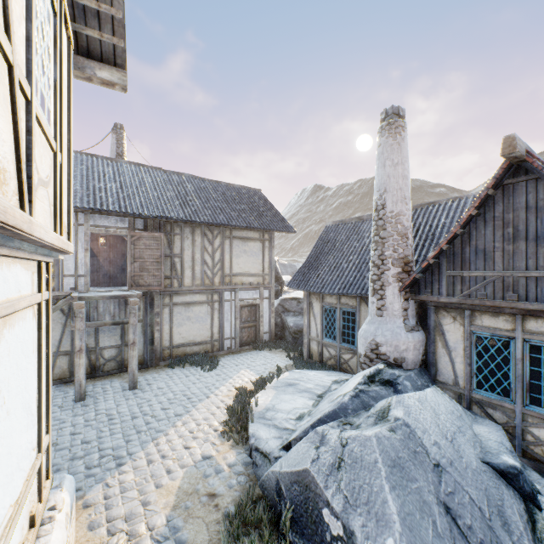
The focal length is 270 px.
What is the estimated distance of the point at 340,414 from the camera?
4758 millimetres

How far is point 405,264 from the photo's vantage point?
272 inches

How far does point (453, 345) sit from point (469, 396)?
109 centimetres

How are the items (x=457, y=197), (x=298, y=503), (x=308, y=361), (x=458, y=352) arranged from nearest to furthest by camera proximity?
1. (x=298, y=503)
2. (x=458, y=352)
3. (x=457, y=197)
4. (x=308, y=361)

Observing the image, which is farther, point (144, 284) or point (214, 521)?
point (144, 284)

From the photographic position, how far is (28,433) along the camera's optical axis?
8.97 feet

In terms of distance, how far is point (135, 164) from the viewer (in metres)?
12.9

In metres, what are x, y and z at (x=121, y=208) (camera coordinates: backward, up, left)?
(-9.66, 2.25, 5.33)

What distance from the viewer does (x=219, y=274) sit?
12383 millimetres

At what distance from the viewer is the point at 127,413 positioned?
721cm

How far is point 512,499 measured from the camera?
3.81m

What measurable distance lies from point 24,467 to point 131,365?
6445 mm

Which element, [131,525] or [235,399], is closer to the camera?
[131,525]

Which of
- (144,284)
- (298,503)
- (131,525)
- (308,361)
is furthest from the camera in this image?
(308,361)

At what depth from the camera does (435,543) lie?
2814mm

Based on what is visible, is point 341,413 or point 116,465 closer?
point 341,413

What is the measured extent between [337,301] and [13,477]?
8.93m

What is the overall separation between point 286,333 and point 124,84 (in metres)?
12.3

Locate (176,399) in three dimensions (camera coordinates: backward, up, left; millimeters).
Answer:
(-8031, -3752, 2823)

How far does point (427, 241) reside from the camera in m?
8.27

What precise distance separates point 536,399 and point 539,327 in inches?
53.7

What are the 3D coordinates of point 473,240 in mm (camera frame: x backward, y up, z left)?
(-5809, 681, -4293)

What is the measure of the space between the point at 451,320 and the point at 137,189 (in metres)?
11.8
